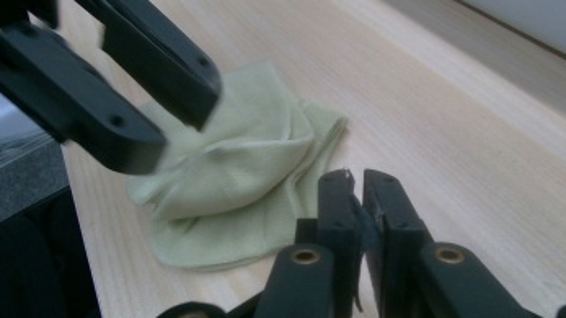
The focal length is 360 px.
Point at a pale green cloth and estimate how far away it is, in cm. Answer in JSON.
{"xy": [227, 193], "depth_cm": 15.1}
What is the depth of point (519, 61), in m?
0.186
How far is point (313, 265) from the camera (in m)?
0.063
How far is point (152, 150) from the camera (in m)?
0.097
